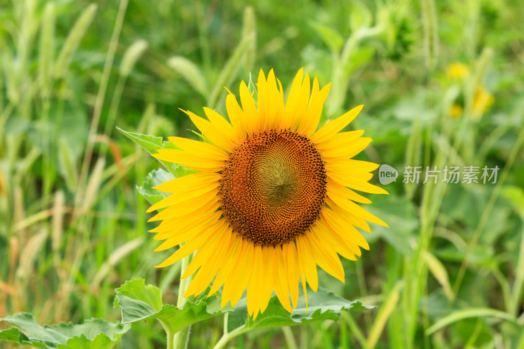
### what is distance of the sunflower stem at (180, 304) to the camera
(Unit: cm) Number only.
63.0

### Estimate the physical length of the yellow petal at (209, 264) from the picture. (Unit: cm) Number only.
6.1

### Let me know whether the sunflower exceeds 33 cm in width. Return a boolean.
false

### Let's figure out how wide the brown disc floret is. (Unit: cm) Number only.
8.1

